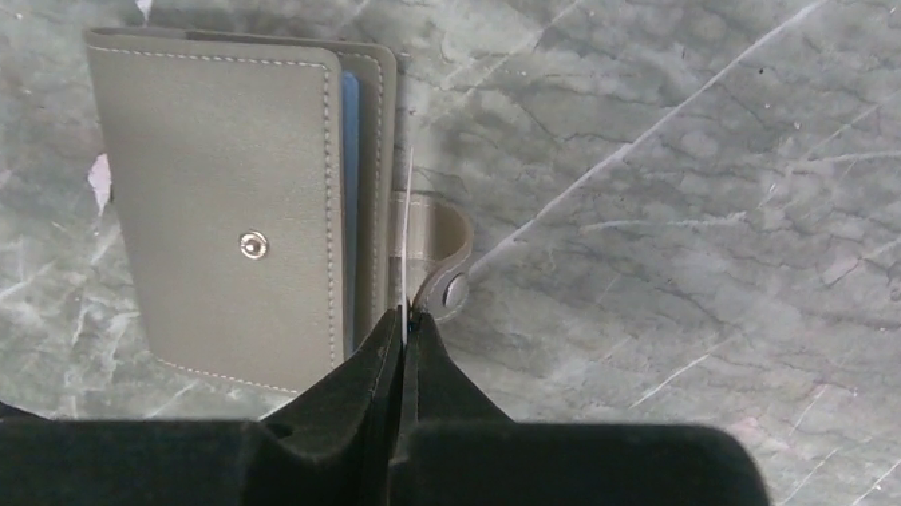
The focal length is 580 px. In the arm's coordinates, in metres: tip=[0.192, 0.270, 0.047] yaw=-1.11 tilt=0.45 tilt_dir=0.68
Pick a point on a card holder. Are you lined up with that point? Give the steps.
Card holder: pixel (216, 101)
Spot straight below the gripper: (423, 263)
Offset right in the picture ~ -0.048 m
Offset up in the picture ~ 0.053 m
Picture right, in the arm's axes = (cos(yaw), sin(yaw)) = (cos(-1.11), sin(-1.11)) = (0.445, -0.896)
Picture up, in the arm's axes = (-sin(yaw), cos(yaw)) = (0.896, 0.445)
Move = offset right * picture right + offset up * picture up = -0.048 * (0.445, -0.896) + 0.053 * (0.896, 0.445) = (0.026, 0.067) m
Goal = tip + move = (0.192, 0.270) + (0.026, 0.067) = (0.218, 0.337) m
Distance to move = sqrt(0.026**2 + 0.067**2) = 0.072 m
Lined up (within 0.02 m)? 0.072 >= 0.02, so no
